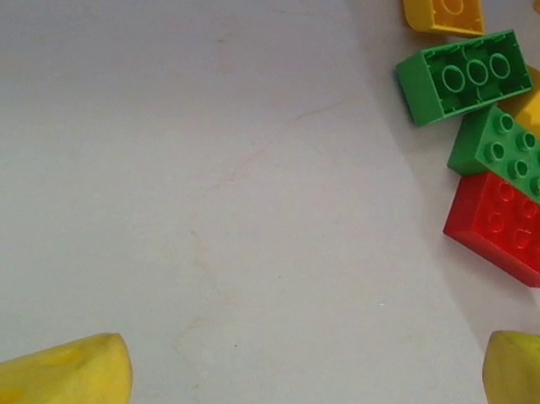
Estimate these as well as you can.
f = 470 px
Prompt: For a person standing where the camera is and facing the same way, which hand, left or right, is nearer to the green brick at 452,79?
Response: Right.

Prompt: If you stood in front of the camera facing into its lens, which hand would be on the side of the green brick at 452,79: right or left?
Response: Left.

